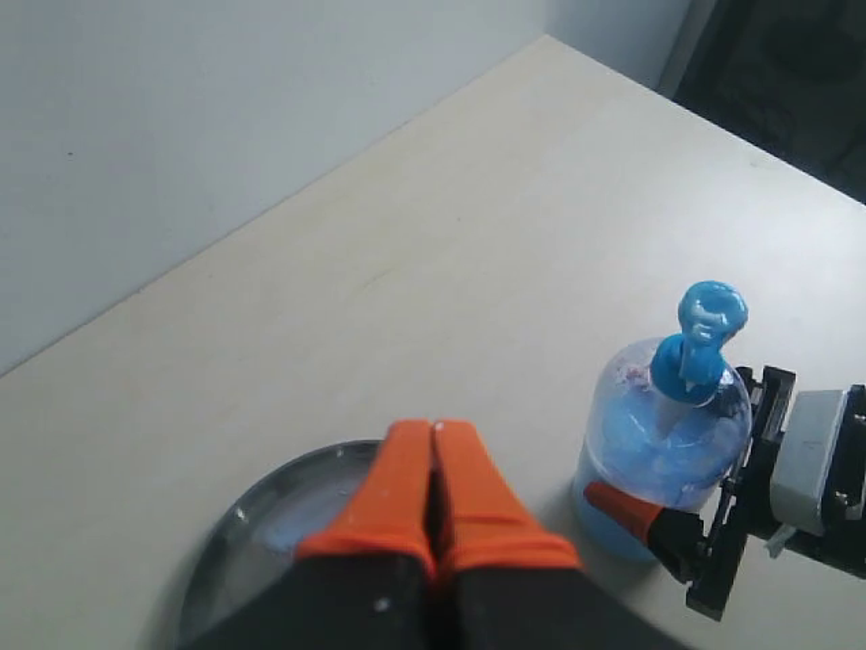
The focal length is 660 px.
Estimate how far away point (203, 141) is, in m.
0.57
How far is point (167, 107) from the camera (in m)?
0.52
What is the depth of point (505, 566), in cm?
7.4
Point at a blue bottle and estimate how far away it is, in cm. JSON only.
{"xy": [669, 425], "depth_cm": 39.0}
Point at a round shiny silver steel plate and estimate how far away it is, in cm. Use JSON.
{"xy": [248, 551], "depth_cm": 48.3}
